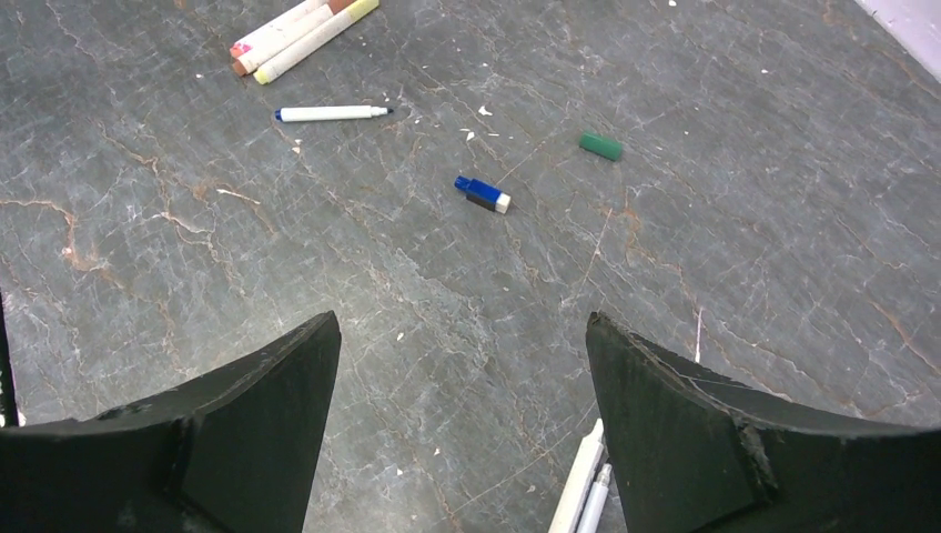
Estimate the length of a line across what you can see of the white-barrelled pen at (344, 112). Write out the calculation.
Physical size ~ 8.6 cm
Opposite edges: (275, 115), (392, 111)
Apparent size = sqrt((392 - 275)**2 + (115 - 111)**2) = 117 px
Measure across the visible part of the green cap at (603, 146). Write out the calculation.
Physical size ~ 3.1 cm
Opposite edges: (580, 138), (620, 153)
Apparent size = sqrt((620 - 580)**2 + (153 - 138)**2) = 43 px
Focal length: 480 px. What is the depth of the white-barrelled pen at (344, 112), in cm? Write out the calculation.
Depth = focal length * physical size / apparent size = 480 * 8.6 / 117 = 35.3 cm
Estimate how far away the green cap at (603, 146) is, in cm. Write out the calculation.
Depth = focal length * physical size / apparent size = 480 * 3.1 / 43 = 34.6 cm
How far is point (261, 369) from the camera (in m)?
0.097
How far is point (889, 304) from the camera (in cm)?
31.7
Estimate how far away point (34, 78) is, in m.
0.373
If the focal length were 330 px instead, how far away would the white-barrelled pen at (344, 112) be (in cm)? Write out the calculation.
Depth = focal length * physical size / apparent size = 330 * 8.6 / 117 = 24.3 cm
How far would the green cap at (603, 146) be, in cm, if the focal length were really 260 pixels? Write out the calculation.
Depth = focal length * physical size / apparent size = 260 * 3.1 / 43 = 18.7 cm
